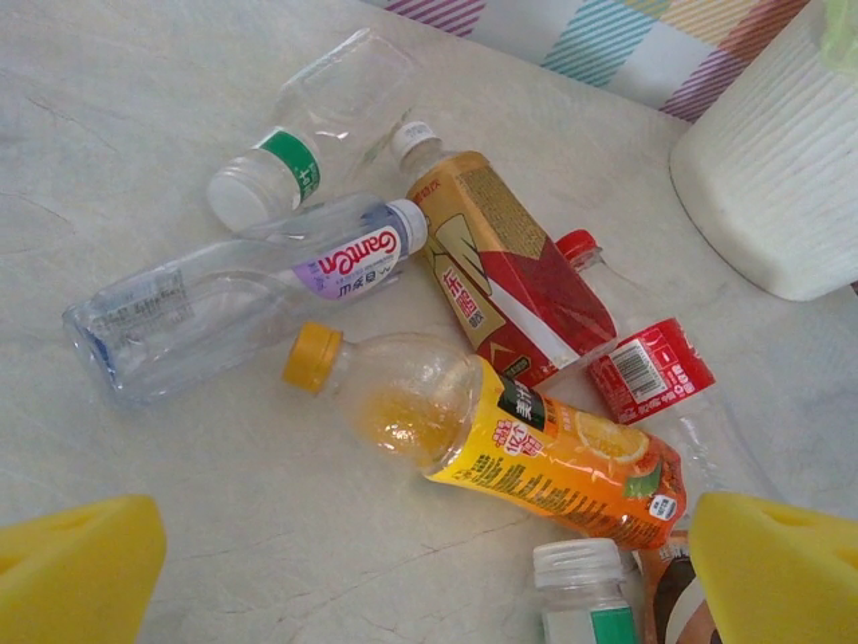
(1) If we only count the gripper's forward direction, how far is the orange juice bottle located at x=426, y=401 from the fingertips? (Unit: cm) Just the number.
Solution: 12.0
(2) Measure the sideways offset of the orange juice bottle from the jaws. (Unit: cm)
Solution: right: 0.2
